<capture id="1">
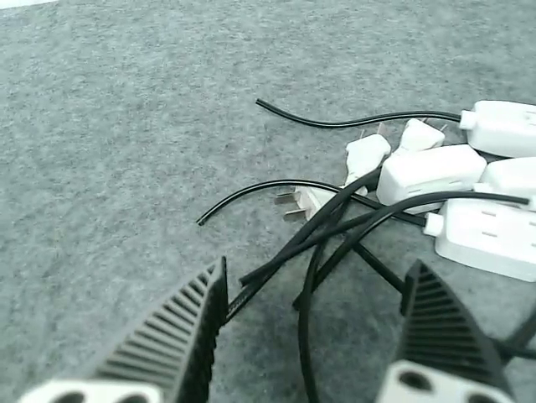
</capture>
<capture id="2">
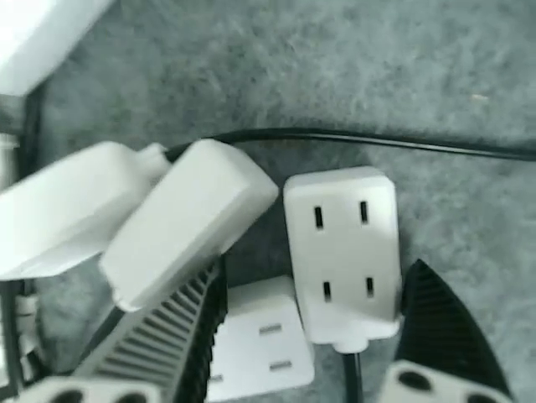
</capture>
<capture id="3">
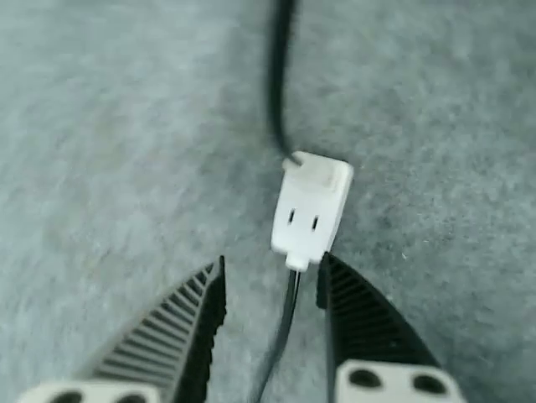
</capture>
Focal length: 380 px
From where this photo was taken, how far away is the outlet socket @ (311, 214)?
~19.0 cm
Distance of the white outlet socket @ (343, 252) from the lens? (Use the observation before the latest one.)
~10.6 cm
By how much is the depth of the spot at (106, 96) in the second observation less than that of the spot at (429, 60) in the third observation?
7.1 cm
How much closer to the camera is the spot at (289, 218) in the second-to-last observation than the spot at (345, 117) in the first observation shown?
15.0 cm
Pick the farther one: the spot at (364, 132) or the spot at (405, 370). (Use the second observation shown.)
the spot at (364, 132)
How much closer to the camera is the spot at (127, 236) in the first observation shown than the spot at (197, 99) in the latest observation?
3.3 cm
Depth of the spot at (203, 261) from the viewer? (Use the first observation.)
~19.8 cm
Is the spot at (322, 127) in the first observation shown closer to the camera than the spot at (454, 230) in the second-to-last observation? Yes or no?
no
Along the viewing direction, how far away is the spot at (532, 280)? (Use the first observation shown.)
~18.0 cm
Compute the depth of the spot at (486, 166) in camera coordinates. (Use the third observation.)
~18.2 cm
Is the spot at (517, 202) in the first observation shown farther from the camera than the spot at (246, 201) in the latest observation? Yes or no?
no
